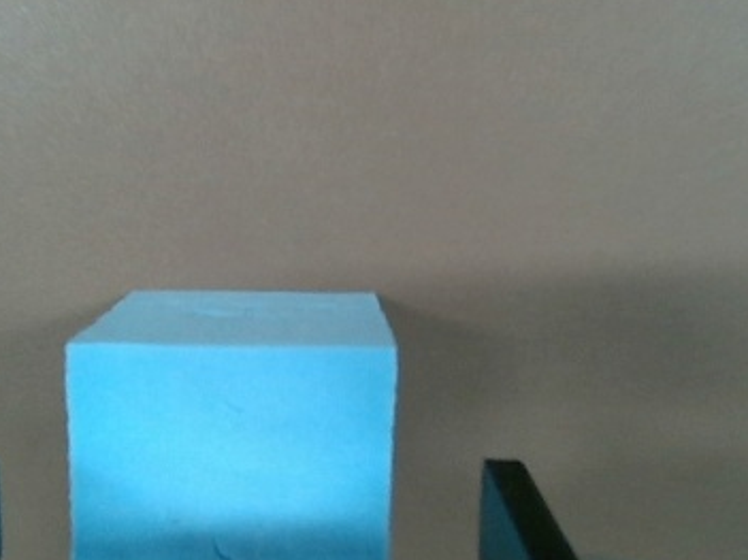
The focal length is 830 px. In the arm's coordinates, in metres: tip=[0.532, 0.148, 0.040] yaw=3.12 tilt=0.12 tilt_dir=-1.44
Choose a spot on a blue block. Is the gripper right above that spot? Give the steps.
Blue block: pixel (229, 497)
Spot straight below the gripper: (247, 477)
Error right in the picture ≈ -0.001 m
Error up in the picture ≈ 0.003 m
Picture right, in the arm's axes = (cos(yaw), sin(yaw)) = (cos(3.12), sin(3.12)) = (-1.000, 0.022)
Picture up, in the arm's axes = (-sin(yaw), cos(yaw)) = (-0.022, -1.000)
Move = error right × picture right + error up × picture up = -0.001 × (-1.000, 0.022) + 0.003 × (-0.022, -1.000) = (0.001, -0.003) m
New position = tip + move = (0.532, 0.148) + (0.001, -0.003) = (0.533, 0.145) m
Distance to move = √(0.001² + (-0.003)²) = 0.003 m
Lined up (within 0.02 m)? 0.003 < 0.02, so yes
